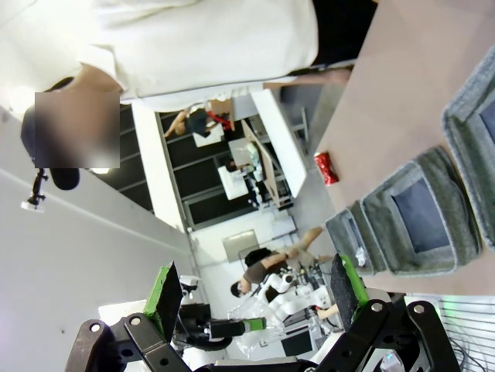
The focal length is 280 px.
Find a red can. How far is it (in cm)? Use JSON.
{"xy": [322, 158], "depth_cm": 99.3}
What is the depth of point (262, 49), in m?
0.604
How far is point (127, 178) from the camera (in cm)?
507.6
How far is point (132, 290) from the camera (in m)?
2.774
